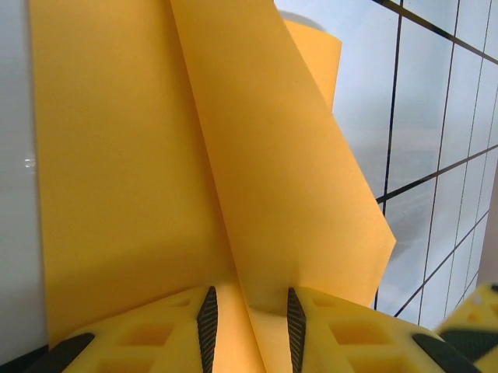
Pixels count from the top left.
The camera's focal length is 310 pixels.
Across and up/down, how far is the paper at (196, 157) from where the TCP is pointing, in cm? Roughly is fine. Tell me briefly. Shift 2 cm to the left and 4 cm up.
